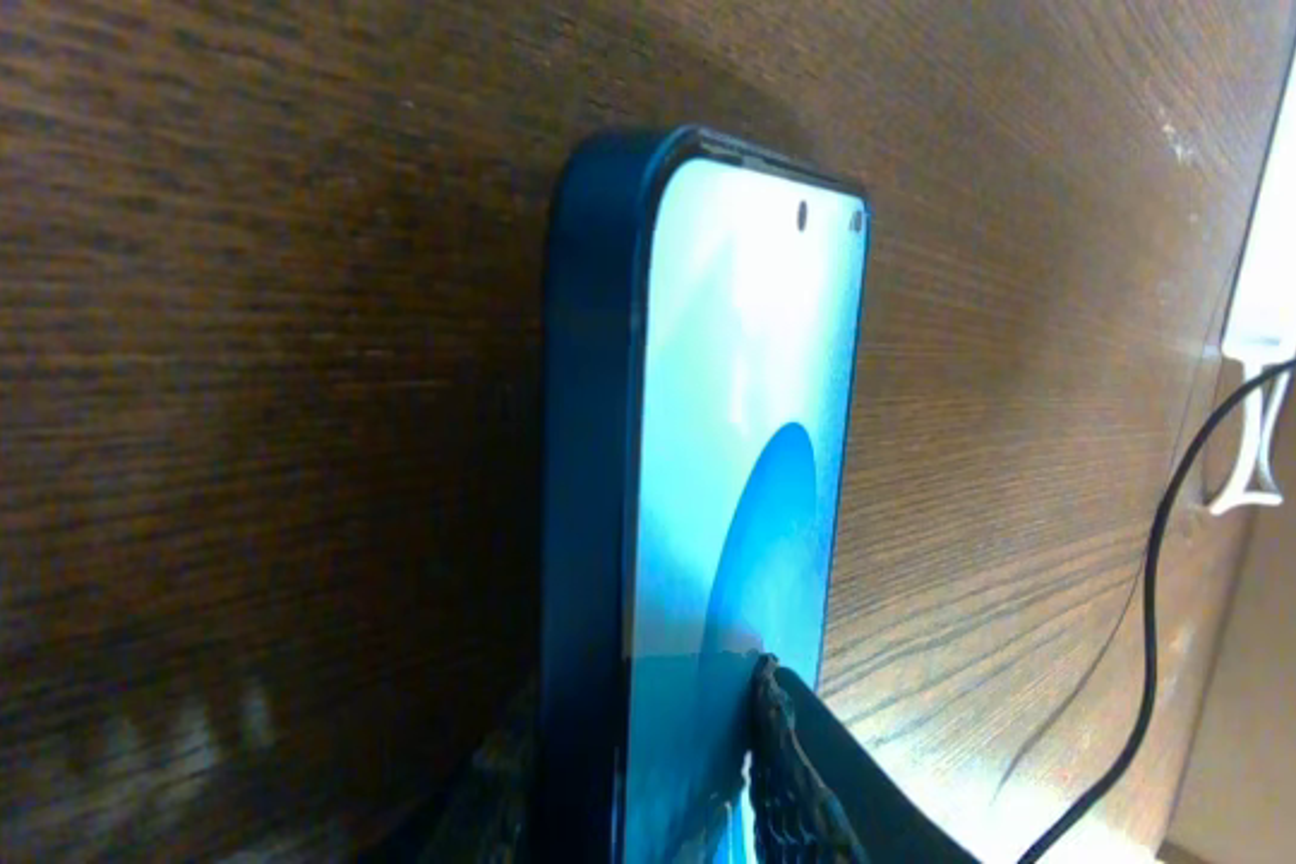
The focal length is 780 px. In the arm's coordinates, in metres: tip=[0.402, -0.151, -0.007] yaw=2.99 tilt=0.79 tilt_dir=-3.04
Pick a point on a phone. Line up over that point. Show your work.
Phone: pixel (709, 236)
Spot straight below the gripper: (658, 708)
Error right in the picture ≈ -0.002 m
Error up in the picture ≈ 0.056 m
Picture right, in the arm's axes = (cos(yaw), sin(yaw)) = (cos(2.99), sin(2.99)) = (-0.989, 0.151)
Picture up, in the arm's axes = (-sin(yaw), cos(yaw)) = (-0.151, -0.989)
Move = error right × picture right + error up × picture up = -0.002 × (-0.989, 0.151) + 0.056 × (-0.151, -0.989) = (-0.006, -0.056) m
New position = tip + move = (0.402, -0.151) + (-0.006, -0.056) = (0.396, -0.207) m
Distance to move = √((-0.006)² + (-0.056)²) = 0.056 m
Already lined up (within 0.02 m)? 0.056 ≥ 0.02, so no
